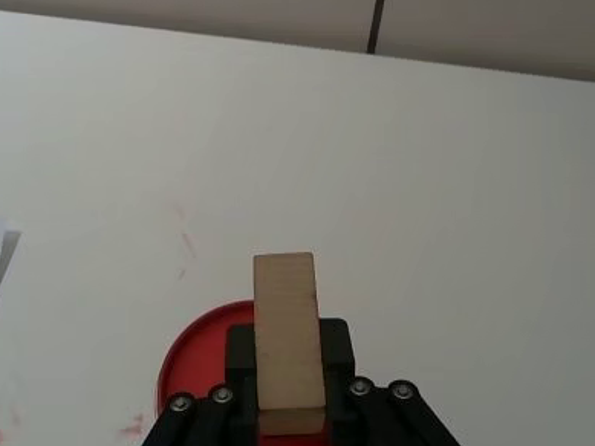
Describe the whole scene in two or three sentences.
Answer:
A black gripper holds a tan wooden block above a white surface. A round red object is partly visible beneath the gripper, and there are faint red smudges on the surface to its left. Beyond the far edge of the surface is a pale area with a dark line.
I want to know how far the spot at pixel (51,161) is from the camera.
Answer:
10.8 inches
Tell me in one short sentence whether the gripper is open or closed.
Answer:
The gripper is closed around a wooden block.
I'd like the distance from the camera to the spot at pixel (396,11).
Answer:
12.5 inches
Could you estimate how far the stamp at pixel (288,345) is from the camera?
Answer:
6.6 inches
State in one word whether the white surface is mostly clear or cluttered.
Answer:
Clear
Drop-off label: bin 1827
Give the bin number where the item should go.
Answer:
Bin 1827
